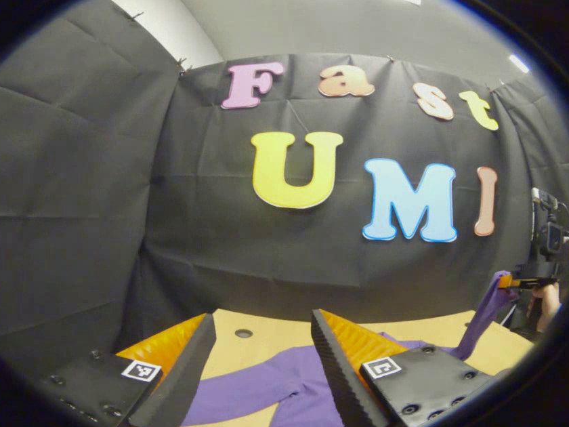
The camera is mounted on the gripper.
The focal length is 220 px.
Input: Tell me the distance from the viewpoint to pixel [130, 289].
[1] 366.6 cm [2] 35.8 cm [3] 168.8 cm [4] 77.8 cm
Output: [4] 77.8 cm
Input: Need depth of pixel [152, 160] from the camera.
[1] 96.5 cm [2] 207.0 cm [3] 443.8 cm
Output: [1] 96.5 cm
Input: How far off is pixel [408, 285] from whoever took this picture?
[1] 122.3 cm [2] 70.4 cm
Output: [2] 70.4 cm
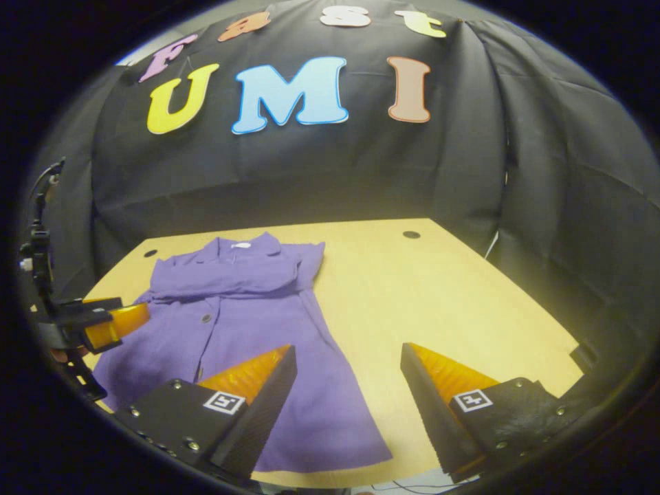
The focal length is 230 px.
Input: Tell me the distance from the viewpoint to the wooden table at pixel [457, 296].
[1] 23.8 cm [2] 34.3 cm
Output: [2] 34.3 cm
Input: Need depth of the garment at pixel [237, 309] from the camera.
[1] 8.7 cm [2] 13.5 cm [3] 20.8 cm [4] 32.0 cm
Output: [4] 32.0 cm
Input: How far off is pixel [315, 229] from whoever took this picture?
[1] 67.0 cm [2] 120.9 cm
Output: [1] 67.0 cm
